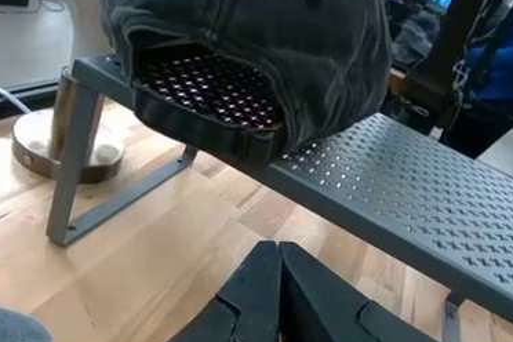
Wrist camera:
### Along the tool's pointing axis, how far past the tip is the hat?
14.7 cm

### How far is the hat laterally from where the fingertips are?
left 0.5 cm

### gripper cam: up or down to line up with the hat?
up

